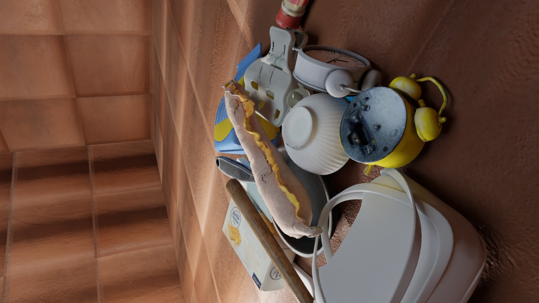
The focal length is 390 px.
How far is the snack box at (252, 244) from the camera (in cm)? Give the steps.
Opposite edges: (228, 206), (279, 289)
True size: about 20.7 cm
Apparent size = sqrt((279 - 228)^2 + (289 - 206)^2) = 97 px
Depth = focal length * true size / apparent size = 390 * 20.7 / 97 = 83.2 cm
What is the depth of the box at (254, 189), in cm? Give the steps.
Opposite edges: (243, 156), (271, 222)
True size: about 15.7 cm
Apparent size = sqrt((271 - 243)^2 + (222 - 156)^2) = 72 px
Depth = focal length * true size / apparent size = 390 * 15.7 / 72 = 85.0 cm
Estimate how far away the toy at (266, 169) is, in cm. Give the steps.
Opposite edges: (227, 82), (309, 236)
True size: about 25.9 cm
Apparent size = sqrt((309 - 227)^2 + (236 - 82)^2) = 174 px
Depth = focal length * true size / apparent size = 390 * 25.9 / 174 = 58.1 cm
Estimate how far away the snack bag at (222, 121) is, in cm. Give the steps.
Opposite edges: (255, 46), (276, 146)
True size: about 21.1 cm
Apparent size = sqrt((276 - 255)^2 + (146 - 46)^2) = 102 px
Depth = focal length * true size / apparent size = 390 * 21.1 / 102 = 80.7 cm
